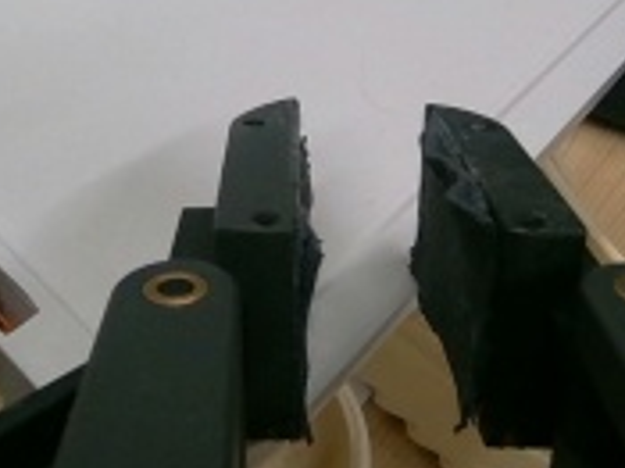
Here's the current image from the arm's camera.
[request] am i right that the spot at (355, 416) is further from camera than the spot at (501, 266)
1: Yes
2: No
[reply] 1
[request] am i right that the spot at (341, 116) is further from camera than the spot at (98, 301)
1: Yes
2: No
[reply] 1
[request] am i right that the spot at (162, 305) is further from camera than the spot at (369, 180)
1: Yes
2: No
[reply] 2
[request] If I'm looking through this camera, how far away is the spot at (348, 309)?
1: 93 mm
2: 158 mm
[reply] 1
